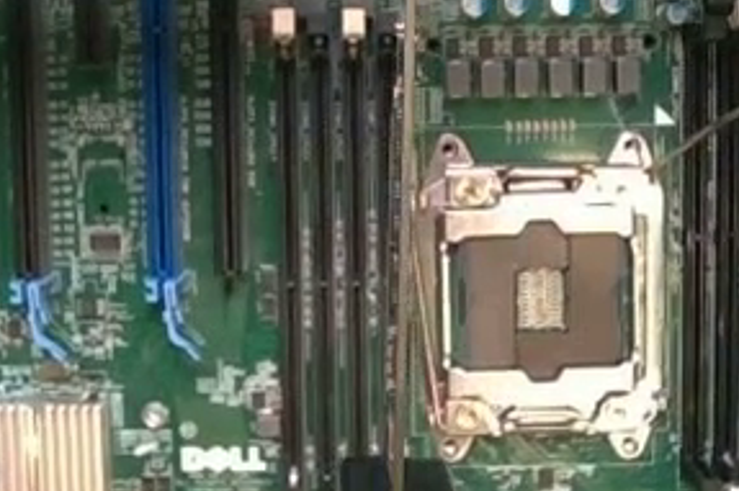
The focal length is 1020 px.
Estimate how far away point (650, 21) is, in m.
0.315
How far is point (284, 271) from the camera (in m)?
0.317
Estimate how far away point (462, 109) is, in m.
0.317
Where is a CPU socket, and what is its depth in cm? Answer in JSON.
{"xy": [542, 258], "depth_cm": 31.7}
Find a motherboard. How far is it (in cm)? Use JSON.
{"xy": [233, 168], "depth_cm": 31.1}
